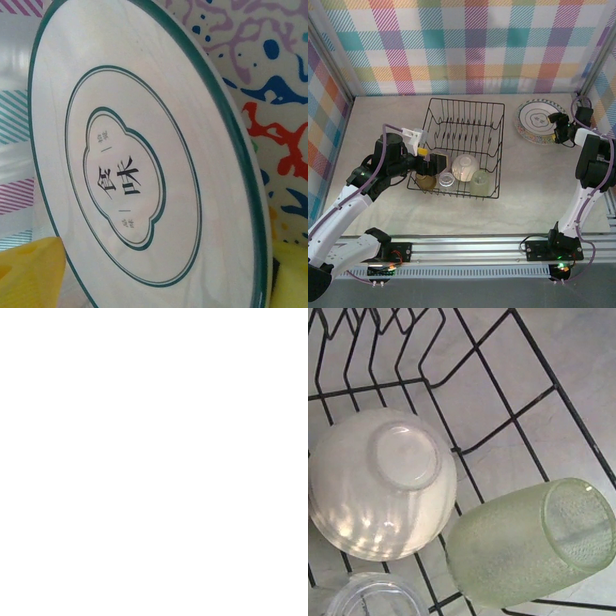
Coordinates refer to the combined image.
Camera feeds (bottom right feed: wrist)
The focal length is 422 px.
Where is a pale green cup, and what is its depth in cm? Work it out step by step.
Position in the image: (532, 542)
Endpoints: (513, 492), (550, 594)
Span in pixels = sqrt((550 - 513)**2 + (594 - 492)**2) = 109 px
Physical span ~ 6.5 cm
Distance from the camera = focal length * physical span / span in pixels = 422 * 6.5 / 109 = 25.2 cm
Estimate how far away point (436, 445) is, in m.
0.294
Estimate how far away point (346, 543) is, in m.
0.278
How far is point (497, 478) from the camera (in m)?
0.411
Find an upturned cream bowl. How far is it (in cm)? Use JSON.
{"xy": [382, 483], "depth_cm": 26.4}
